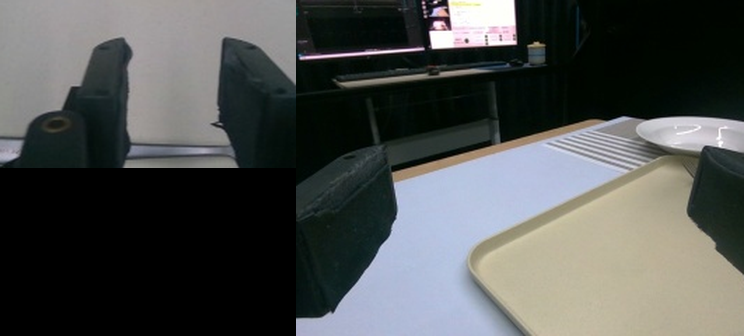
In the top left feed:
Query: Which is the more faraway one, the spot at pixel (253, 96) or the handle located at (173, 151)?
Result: the handle located at (173, 151)
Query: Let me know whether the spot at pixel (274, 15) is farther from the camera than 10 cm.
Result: yes
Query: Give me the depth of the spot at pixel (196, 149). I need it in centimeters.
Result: roughly 18.4 cm
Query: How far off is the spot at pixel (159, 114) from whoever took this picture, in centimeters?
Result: roughly 18.7 cm
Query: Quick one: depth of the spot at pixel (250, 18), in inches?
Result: roughly 7.9 in
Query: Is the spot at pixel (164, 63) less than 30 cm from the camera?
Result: yes
